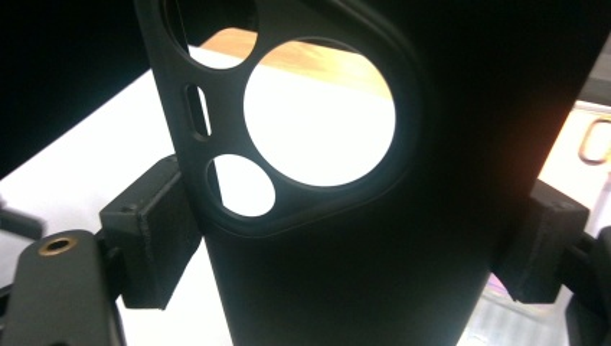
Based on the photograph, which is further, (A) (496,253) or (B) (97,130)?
(B) (97,130)

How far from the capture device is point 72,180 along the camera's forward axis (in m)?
0.435

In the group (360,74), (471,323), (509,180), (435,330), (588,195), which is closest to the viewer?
(509,180)

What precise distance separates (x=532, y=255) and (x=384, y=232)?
0.113 feet

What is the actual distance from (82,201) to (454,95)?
1.553 feet

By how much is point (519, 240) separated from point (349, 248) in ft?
0.135

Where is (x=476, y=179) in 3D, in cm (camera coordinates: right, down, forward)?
(3.8, 0.2, 7.0)

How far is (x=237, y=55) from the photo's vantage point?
0.575m

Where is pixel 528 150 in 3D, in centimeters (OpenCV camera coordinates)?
(4.7, -0.5, 6.6)

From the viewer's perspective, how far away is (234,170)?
382 millimetres

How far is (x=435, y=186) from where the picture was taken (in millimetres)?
71

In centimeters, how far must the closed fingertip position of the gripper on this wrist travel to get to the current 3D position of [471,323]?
19.7

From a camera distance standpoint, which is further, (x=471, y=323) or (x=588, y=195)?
(x=588, y=195)

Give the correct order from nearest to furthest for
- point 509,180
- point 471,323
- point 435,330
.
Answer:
point 509,180 < point 435,330 < point 471,323

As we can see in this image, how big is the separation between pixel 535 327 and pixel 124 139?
522 mm

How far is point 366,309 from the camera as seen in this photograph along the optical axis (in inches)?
3.48

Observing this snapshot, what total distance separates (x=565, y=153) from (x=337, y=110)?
0.244 meters

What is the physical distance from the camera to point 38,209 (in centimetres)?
41.5

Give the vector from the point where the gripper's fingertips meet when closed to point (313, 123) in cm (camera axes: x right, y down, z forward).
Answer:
(0.2, -7.0, 28.9)

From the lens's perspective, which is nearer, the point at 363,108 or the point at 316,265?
the point at 316,265

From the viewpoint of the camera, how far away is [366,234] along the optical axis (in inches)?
3.06

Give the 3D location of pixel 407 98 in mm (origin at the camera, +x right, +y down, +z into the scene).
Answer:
(21, -15, 64)

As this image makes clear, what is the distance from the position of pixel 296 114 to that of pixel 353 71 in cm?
13.1

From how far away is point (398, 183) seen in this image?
7.2cm

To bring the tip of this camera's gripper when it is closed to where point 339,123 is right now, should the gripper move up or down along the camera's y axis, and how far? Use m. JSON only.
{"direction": "up", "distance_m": 0.068}

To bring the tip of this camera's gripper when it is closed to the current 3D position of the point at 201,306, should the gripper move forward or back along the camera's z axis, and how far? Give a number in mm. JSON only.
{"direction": "forward", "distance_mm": 175}

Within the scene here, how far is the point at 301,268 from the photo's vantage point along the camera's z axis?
8.4 cm
